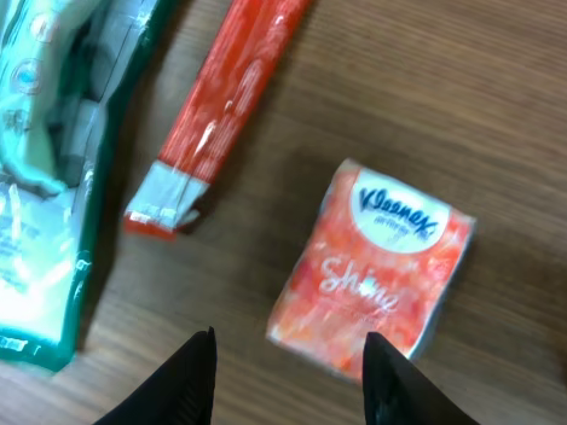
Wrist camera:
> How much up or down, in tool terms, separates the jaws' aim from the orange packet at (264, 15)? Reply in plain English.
7.6cm up in the tool frame.
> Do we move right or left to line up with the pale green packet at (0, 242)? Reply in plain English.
The pale green packet at (0, 242)? left.
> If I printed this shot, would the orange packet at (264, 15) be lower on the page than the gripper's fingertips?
No.
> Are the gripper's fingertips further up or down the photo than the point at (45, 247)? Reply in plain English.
The gripper's fingertips are further down in the photo.
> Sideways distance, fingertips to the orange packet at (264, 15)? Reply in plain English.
Should be 1.1cm left.
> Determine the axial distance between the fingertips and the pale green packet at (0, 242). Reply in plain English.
7.6cm more.
